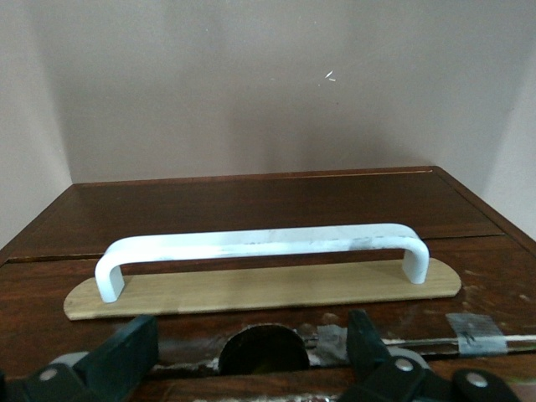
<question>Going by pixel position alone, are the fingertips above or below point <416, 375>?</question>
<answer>Above.</answer>
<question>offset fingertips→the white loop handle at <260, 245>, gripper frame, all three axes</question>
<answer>Right by 0.006 metres; up by 0.044 metres; back by 0.008 metres.</answer>
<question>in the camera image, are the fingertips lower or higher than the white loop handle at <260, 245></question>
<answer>Lower.</answer>
